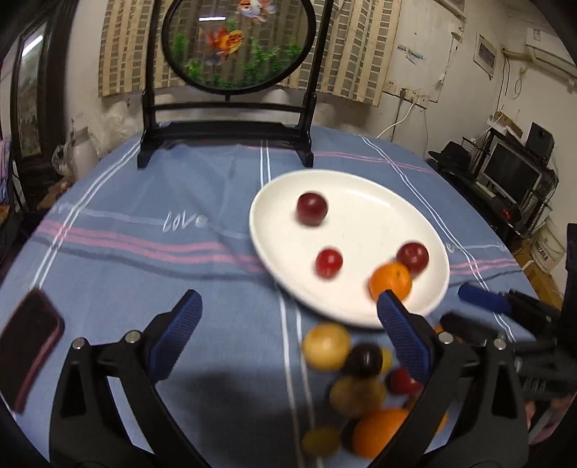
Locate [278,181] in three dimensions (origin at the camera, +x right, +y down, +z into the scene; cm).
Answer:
(-1.3, -6.2, 29.1)

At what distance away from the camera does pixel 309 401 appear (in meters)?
0.13

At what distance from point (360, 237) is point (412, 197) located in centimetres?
20.4

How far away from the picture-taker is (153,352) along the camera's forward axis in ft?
0.19

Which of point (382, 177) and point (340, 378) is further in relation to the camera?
point (382, 177)

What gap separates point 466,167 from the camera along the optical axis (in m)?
0.95

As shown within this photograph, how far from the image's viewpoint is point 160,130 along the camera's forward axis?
379mm

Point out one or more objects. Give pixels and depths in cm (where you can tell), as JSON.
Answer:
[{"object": "round goldfish panel", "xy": [234, 43], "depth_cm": 30.1}, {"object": "blue striped tablecloth", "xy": [162, 234], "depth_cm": 22.8}, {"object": "dark red phone", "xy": [31, 342]}, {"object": "white plate", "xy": [361, 202], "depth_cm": 32.9}]

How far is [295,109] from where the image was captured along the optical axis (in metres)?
0.41

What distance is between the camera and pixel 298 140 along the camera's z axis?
1.488 feet

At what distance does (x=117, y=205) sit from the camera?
0.813ft

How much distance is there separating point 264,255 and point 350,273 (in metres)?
0.10

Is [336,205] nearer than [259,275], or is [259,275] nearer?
[259,275]

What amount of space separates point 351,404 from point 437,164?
143.0 centimetres

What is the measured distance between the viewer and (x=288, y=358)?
0.507ft

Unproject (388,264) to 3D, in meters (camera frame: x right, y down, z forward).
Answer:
(0.097, 0.035, 0.199)

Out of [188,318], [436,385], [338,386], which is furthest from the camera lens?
[338,386]

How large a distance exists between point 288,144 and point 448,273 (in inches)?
17.11
